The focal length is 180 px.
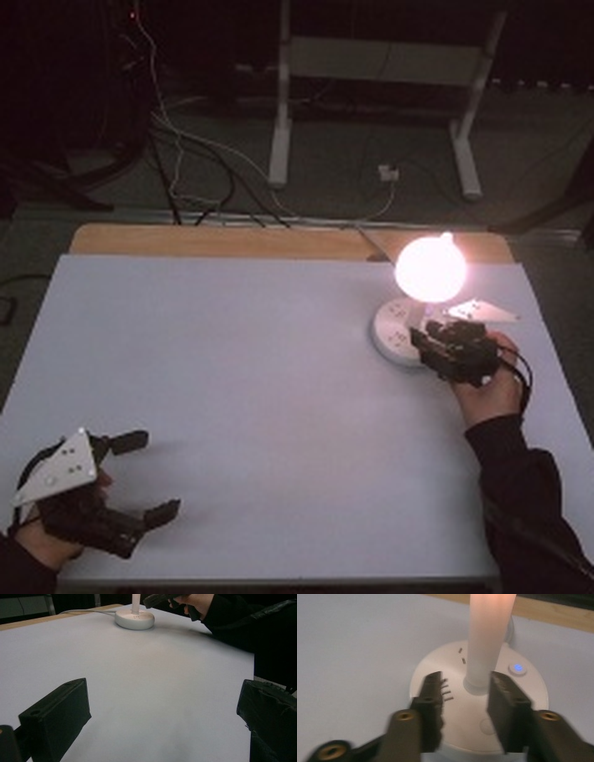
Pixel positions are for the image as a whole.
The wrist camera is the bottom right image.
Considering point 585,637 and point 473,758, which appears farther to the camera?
point 585,637

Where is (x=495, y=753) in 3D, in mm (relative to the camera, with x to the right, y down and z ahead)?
(33, 51, 120)

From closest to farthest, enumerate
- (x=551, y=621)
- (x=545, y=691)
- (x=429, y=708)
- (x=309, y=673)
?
(x=429, y=708) < (x=545, y=691) < (x=309, y=673) < (x=551, y=621)

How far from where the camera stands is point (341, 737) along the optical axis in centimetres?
15.8

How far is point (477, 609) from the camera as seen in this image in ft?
0.300

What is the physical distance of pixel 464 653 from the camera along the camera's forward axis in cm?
17.6

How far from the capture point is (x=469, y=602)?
0.965 ft

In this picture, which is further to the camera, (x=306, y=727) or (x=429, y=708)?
(x=306, y=727)

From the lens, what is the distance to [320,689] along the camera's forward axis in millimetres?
189

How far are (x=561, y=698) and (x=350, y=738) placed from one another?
0.201 meters

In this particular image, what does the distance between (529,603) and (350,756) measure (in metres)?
0.359

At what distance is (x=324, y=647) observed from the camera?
22.8 cm

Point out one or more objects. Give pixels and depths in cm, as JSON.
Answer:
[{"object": "small blue light", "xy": [517, 668], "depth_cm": 16.1}]

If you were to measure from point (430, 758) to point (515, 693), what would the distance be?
9.7 centimetres

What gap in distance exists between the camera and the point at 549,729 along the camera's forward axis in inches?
2.46

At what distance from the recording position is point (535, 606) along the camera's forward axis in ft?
1.042

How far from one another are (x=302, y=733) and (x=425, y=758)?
11.2 centimetres

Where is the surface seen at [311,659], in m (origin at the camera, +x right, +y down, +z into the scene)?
(-0.159, -0.022, 0.216)
